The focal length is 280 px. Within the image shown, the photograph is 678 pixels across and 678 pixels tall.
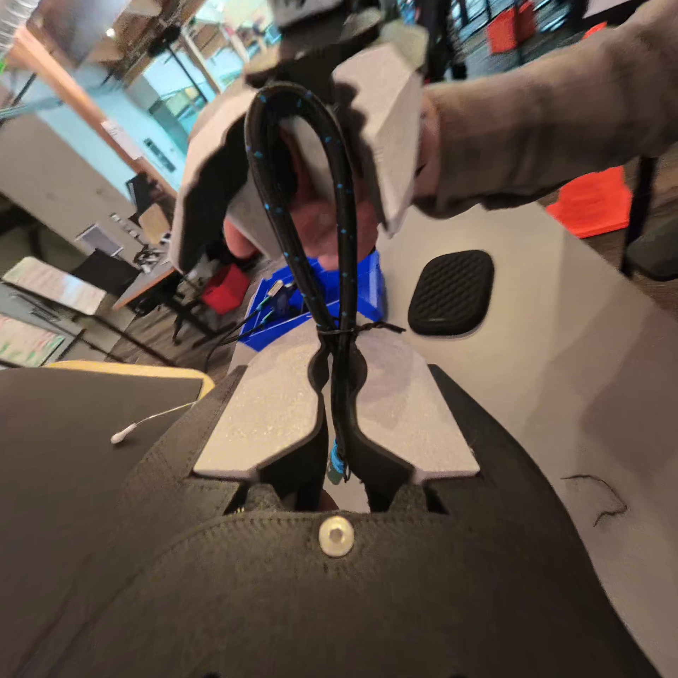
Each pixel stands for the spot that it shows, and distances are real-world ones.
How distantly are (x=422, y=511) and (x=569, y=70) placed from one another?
0.335 m

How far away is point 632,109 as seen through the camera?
0.764 feet

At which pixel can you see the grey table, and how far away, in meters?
(550, 367), 0.346 meters

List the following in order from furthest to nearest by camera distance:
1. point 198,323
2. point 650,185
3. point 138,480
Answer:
point 198,323
point 650,185
point 138,480

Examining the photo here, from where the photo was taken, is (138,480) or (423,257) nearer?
(138,480)

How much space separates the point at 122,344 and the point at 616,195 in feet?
18.117

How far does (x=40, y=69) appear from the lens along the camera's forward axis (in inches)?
118.95

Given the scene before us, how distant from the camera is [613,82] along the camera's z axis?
0.224 m

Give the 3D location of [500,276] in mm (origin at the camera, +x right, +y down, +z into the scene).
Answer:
(265, -102, 465)

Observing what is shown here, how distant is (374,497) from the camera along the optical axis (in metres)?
0.353

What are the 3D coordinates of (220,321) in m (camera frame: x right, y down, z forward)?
(-1.200, -0.174, 2.882)

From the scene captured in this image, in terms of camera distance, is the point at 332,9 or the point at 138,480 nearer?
the point at 138,480

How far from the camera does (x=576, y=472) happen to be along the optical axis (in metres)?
0.277

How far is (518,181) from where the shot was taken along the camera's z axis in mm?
252

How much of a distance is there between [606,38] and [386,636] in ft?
1.297

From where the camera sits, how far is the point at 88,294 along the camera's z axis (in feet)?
4.700

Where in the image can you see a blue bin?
(367,293)

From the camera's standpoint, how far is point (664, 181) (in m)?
1.231

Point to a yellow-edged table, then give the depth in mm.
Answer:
[73, 422], 337 mm

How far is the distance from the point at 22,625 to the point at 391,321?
0.531 metres
